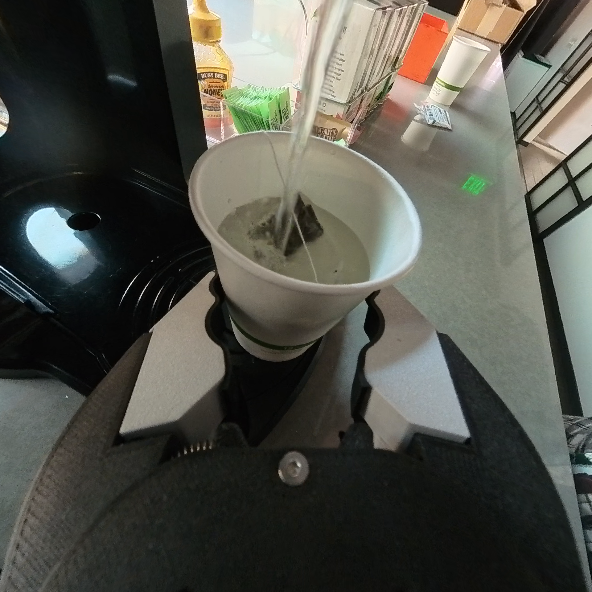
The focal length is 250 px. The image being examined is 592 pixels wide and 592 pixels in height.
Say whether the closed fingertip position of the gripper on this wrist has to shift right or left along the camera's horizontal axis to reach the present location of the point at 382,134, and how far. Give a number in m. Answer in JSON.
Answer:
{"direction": "right", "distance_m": 0.158}

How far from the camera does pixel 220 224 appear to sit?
0.109m

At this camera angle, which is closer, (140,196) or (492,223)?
(140,196)

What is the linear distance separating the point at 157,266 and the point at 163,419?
0.509 ft

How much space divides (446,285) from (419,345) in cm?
22.4

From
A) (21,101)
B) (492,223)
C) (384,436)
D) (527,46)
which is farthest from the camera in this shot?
(527,46)

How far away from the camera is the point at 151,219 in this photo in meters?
0.210

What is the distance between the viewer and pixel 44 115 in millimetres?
185

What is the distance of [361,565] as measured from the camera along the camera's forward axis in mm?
38

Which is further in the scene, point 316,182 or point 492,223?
point 492,223

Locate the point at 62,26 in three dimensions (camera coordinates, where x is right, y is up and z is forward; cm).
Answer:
(-14.2, 16.3, 15.1)

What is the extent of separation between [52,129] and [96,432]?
0.252 meters

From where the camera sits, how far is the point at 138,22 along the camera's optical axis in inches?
5.56

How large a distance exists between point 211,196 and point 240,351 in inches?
4.06

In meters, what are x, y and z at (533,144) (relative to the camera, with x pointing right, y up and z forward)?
(3.952, 2.518, 4.126)

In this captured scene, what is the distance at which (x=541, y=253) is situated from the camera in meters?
2.330

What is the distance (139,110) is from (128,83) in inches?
0.58

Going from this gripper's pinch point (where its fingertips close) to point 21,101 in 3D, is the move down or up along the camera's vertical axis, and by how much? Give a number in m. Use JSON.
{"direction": "up", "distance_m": 0.122}

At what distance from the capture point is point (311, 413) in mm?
172

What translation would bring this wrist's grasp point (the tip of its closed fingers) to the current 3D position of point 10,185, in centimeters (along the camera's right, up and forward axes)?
(-22.3, 7.1, 4.3)

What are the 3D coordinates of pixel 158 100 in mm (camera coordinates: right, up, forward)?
(-94, 134, 170)

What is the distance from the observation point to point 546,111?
3.619 meters

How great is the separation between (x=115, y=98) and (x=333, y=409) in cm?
27.1

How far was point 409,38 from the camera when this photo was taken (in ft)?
1.501

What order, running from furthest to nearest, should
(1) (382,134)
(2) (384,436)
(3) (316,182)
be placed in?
(1) (382,134) > (3) (316,182) > (2) (384,436)

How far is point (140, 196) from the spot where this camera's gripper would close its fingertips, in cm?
17.1
